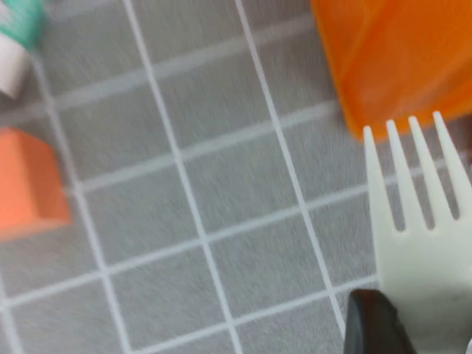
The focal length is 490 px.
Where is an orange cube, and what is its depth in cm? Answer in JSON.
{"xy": [24, 200], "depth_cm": 20.8}
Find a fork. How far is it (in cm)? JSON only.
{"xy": [437, 277], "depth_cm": 11.6}
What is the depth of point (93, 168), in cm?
24.2
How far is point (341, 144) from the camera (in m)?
0.239
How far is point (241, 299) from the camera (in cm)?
23.7
